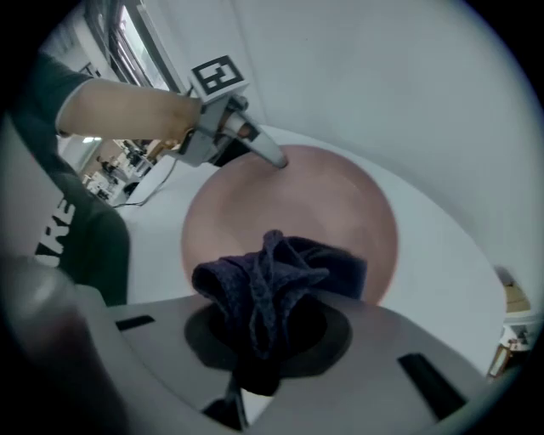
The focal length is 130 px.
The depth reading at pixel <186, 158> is 151 mm.
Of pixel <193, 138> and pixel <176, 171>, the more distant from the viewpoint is pixel <176, 171>.
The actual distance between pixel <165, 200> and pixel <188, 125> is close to 257 mm.
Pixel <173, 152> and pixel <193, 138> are 36 mm apart.
